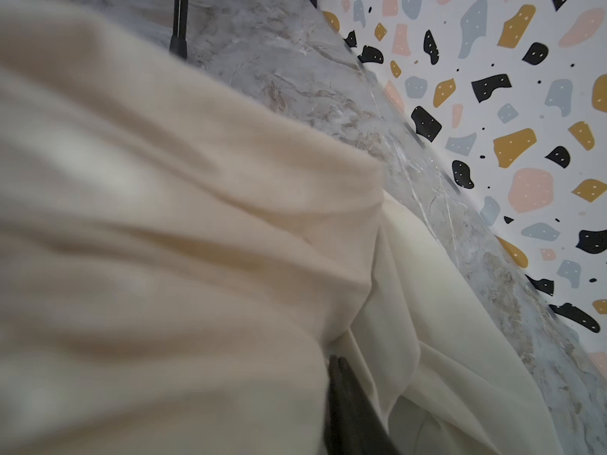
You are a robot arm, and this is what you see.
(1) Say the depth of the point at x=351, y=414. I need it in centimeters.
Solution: 6.7 cm or so.
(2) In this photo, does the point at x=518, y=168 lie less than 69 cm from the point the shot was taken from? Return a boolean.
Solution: true
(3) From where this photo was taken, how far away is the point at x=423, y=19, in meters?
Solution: Roughly 0.365 m from the viewpoint.
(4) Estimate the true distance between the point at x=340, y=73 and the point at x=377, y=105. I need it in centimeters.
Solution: It's about 7.5 cm.
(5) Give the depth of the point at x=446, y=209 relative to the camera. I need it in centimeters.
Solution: Approximately 35.9 cm.
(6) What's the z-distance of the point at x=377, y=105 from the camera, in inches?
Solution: Estimated at 15.7 in.
